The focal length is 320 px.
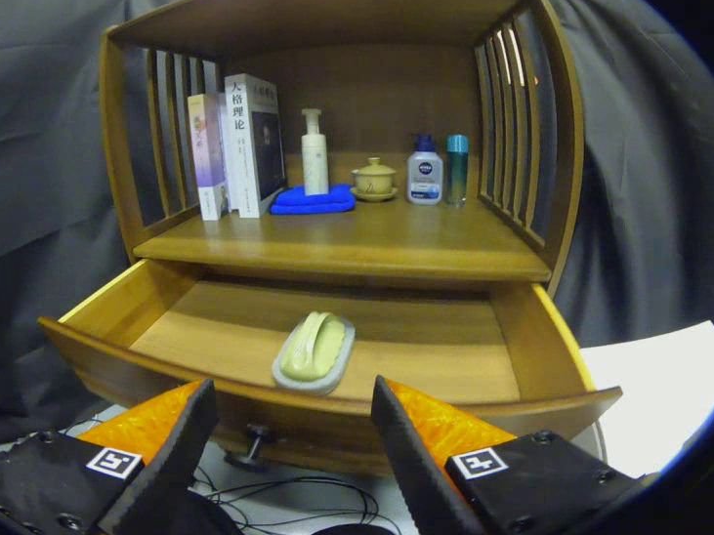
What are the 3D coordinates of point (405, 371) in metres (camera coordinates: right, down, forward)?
(0.058, 0.133, 0.342)

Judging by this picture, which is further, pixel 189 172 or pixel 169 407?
pixel 189 172

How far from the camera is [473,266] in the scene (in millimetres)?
329

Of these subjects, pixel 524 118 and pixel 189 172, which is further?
pixel 189 172

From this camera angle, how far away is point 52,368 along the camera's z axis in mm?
566

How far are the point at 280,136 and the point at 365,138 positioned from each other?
0.17 m

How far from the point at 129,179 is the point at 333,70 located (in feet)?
1.49

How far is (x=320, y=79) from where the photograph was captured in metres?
0.54

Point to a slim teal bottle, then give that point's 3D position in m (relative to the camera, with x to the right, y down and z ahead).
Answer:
(457, 168), at (0.182, -0.195, 0.520)

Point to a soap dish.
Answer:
[314, 353]

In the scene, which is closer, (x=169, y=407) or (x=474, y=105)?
(x=169, y=407)

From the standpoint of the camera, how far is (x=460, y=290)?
19.35 inches

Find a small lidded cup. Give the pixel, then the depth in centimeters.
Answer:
[374,178], 53.7 centimeters

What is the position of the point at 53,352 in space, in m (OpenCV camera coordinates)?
(-0.865, 0.306, 0.582)

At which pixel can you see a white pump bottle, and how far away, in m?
(314, 151), 0.516 m

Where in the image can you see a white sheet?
(655, 383)

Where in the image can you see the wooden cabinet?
(343,2)

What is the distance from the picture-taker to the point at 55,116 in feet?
1.68

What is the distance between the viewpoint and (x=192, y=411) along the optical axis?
0.332ft

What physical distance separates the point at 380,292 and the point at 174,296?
32.3cm

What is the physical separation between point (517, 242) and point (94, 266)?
3.541 feet

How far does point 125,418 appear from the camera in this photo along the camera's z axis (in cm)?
8.3

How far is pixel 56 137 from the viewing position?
539mm
